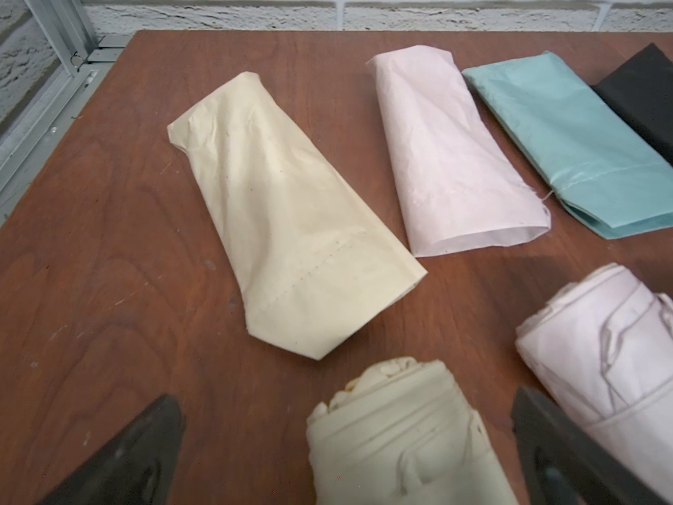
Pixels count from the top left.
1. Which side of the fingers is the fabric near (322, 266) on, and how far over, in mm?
14 mm left
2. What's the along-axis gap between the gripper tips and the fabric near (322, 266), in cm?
7.5 cm
